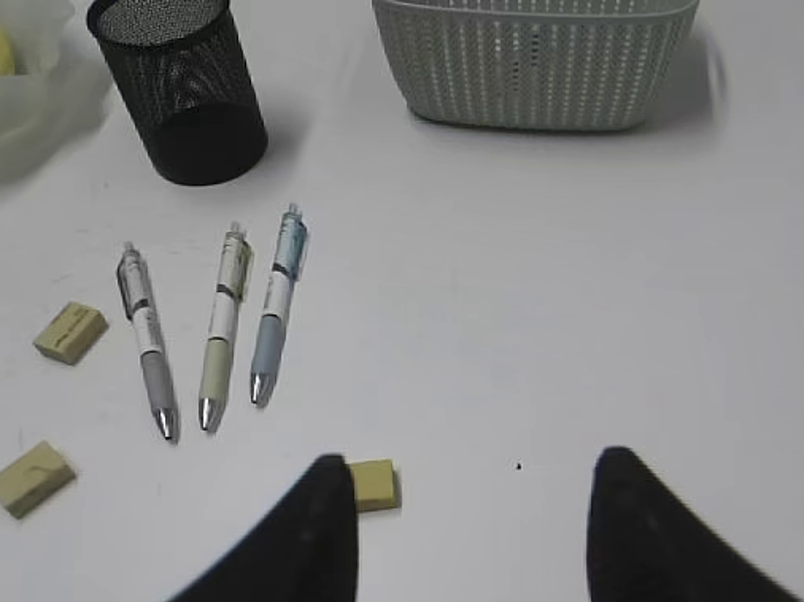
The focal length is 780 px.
Relative to the gripper, how far over to the left or right is the basket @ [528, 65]? Use mm.
=> Maybe 40 mm to the right.
For alignment with the pen holder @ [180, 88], what lateral step should the arm take? Use mm.
=> Close to 164 mm to the left.
What distance along the pointing axis separates the jaws from the basket? Use mm.
=> Roughly 408 mm ahead of the tips.
Give me the side offset to the pens, measured from the fingertips. Use mm.
=> 134 mm to the left to line up with the pens.
